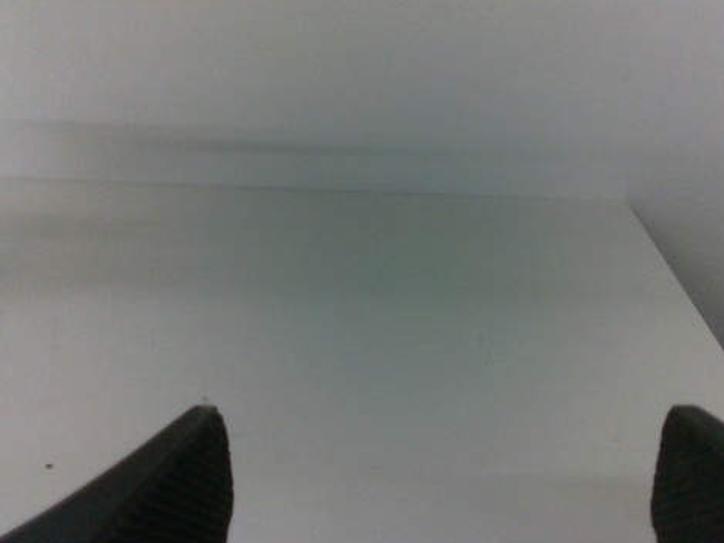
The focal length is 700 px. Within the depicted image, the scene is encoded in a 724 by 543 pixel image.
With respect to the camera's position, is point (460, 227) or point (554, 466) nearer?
point (554, 466)

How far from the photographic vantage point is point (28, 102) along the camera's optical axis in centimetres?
61.5

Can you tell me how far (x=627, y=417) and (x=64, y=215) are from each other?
1.529 feet

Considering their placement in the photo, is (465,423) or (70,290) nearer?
(465,423)

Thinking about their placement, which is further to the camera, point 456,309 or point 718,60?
point 718,60

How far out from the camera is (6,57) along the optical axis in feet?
1.957

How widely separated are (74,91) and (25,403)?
0.327 m

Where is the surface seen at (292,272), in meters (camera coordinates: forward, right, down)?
(0.511, -0.051, 0.001)

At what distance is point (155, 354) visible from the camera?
0.418 m

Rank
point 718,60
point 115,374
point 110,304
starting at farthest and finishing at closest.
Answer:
point 718,60
point 110,304
point 115,374

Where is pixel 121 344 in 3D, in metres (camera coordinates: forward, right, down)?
(0.427, -0.144, 0.044)

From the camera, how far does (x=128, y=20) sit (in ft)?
1.894

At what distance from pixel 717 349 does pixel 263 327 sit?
0.288 metres

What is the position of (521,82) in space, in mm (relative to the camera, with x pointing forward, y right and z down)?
(587, 135, -160)

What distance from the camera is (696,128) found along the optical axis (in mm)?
601

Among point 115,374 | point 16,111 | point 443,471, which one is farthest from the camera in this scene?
point 16,111

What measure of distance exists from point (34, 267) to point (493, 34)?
39.3 centimetres

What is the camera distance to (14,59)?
23.50 inches

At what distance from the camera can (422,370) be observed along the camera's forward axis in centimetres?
40.7

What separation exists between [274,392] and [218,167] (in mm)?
309

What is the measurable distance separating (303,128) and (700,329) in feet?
1.179

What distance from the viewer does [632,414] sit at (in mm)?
375

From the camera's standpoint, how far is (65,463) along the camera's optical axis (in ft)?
1.114
